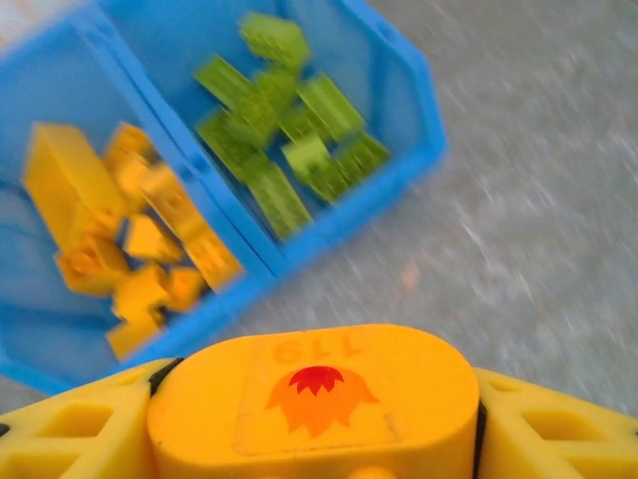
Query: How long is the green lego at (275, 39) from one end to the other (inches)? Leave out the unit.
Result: 2.7
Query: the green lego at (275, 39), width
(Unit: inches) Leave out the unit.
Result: 1.4
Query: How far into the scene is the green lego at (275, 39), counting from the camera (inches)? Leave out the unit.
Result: 13.3
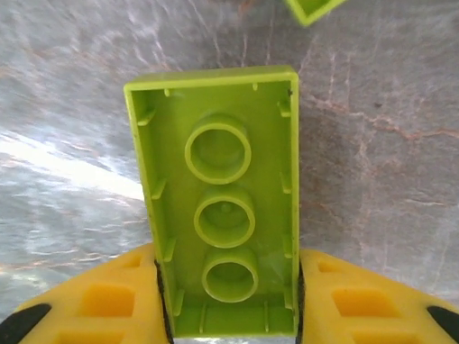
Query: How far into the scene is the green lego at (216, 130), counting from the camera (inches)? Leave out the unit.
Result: 2.9
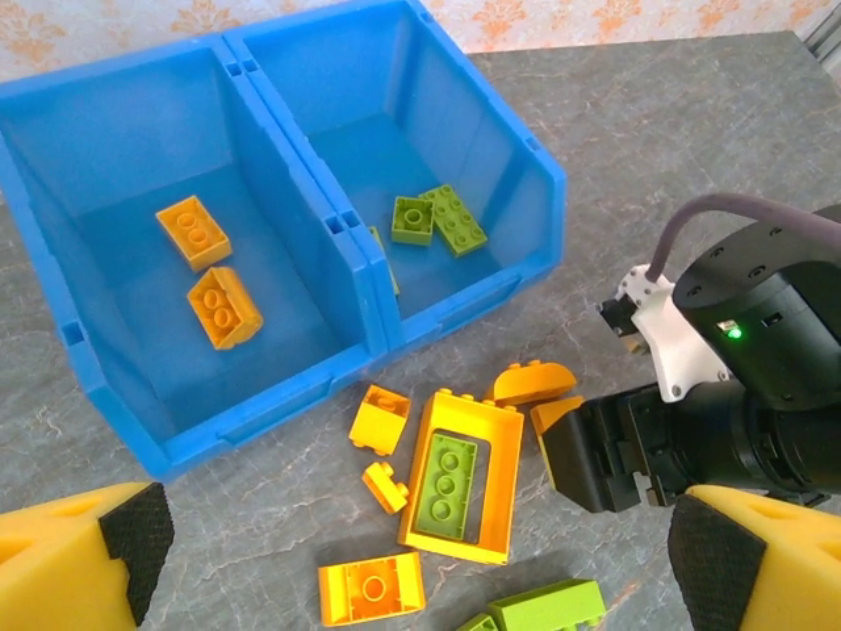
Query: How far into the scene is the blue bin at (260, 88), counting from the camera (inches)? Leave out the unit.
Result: 13.1
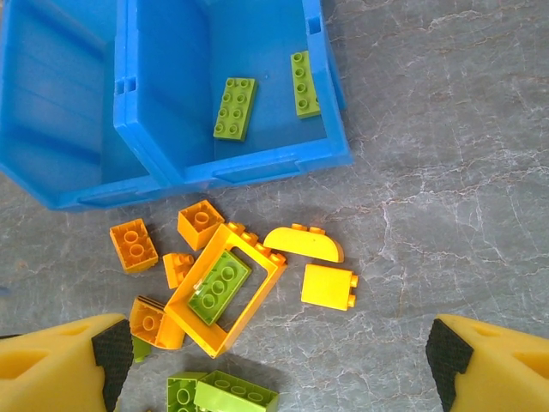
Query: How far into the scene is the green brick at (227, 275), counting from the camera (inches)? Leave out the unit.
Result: 12.3
